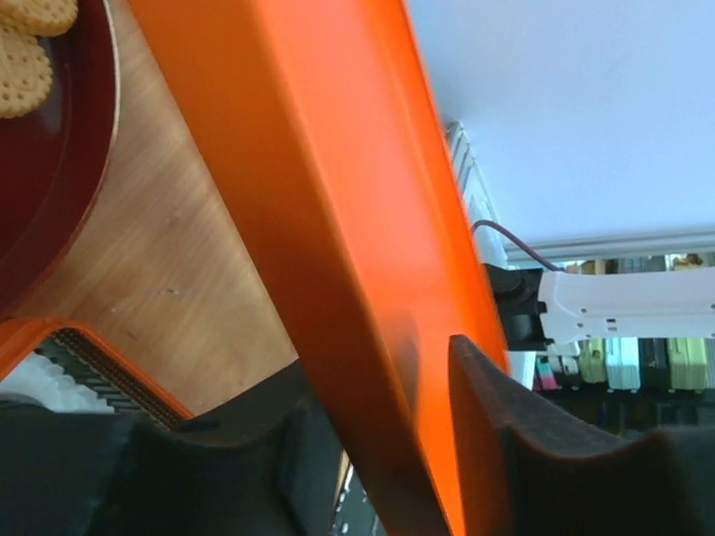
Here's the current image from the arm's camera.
Check the photo: how much farther is point (699, 208) than point (127, 108)?
A. 43.1 cm B. 10.4 cm C. 21.2 cm
A
Please tell me the depth of point (213, 376) as seen from the camera.
A. 145.1 cm B. 310.5 cm C. 67.8 cm D. 31.7 cm
D
Report the depth value at point (528, 326).
A. 102.8 cm B. 48.1 cm
B
Give me the range from the camera to point (216, 104).
A. 7.1 cm B. 3.5 cm C. 14.2 cm
A
I need to know which is nearer the camera, point (631, 488) or point (62, 233).
A. point (631, 488) B. point (62, 233)
A
